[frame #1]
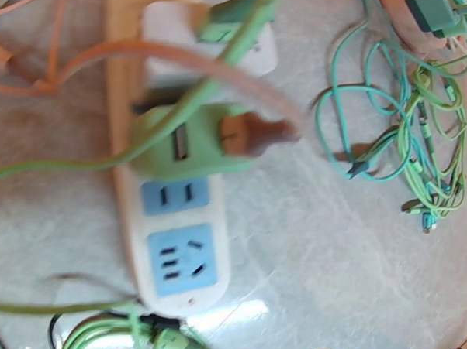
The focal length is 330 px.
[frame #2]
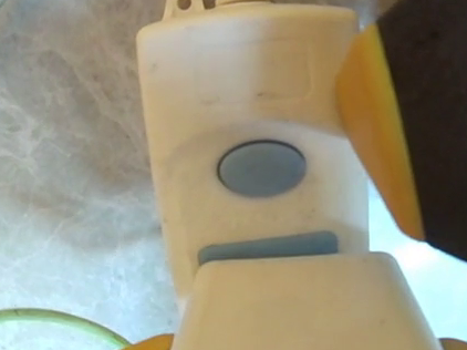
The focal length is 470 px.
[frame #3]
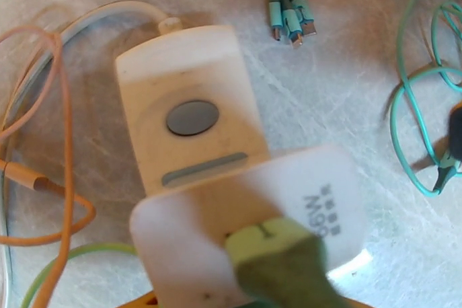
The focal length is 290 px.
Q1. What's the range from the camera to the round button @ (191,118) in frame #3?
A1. approx. 103 mm

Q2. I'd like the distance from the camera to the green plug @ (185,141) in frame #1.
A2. approx. 114 mm

